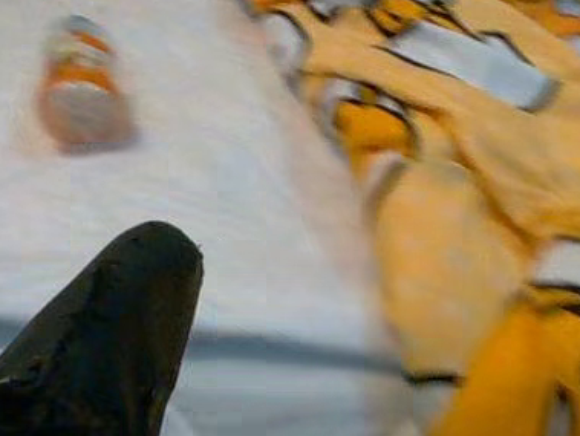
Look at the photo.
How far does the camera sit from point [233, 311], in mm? about 342 mm
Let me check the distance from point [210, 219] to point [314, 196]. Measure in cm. about 6.9 cm
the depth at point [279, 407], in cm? about 33.3 cm
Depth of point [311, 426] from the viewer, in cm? about 33.2 cm
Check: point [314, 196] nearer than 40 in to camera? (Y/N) Y
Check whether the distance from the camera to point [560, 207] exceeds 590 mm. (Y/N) N
